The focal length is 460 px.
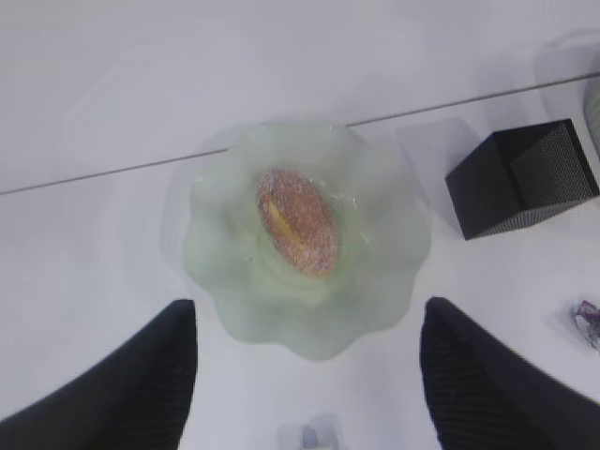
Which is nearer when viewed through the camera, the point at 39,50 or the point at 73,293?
the point at 73,293

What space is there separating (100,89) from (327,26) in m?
0.26

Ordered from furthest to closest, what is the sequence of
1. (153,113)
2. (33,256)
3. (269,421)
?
(153,113), (33,256), (269,421)

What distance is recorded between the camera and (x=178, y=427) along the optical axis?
10.5cm

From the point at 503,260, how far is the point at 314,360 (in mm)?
216

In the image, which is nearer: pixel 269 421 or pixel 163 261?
pixel 269 421

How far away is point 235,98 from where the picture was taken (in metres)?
0.50

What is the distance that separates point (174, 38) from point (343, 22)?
19.4cm

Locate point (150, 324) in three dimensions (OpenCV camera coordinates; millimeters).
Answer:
(-33, 25, 101)

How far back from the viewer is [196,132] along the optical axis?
0.49 meters

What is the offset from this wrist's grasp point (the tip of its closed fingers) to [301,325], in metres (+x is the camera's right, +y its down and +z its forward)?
(-0.001, 0.078, 0.315)

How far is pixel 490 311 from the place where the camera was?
45.2 centimetres

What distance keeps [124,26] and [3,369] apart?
1.218 ft

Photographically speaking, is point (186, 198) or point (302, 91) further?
point (302, 91)

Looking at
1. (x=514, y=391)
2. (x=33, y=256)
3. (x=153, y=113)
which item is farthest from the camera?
(x=153, y=113)

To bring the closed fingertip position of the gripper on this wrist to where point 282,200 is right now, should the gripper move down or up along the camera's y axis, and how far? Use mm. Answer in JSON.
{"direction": "up", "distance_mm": 40}

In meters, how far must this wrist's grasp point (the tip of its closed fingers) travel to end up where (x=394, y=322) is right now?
0.30

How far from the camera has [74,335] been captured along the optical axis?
425 millimetres

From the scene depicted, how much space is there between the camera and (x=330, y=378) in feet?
1.40

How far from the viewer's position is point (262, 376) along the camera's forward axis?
1.389 ft

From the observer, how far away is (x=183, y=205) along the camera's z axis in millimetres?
465

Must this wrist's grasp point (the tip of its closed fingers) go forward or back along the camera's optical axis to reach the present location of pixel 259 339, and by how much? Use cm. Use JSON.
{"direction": "forward", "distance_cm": 28.1}

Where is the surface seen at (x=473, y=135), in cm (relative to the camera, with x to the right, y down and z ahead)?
(19.0, -8.1, 50.7)

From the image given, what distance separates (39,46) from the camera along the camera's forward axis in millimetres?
509

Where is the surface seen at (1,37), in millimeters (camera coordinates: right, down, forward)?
(-328, -189, 510)

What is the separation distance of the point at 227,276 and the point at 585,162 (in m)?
0.32

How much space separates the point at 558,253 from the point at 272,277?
0.29m
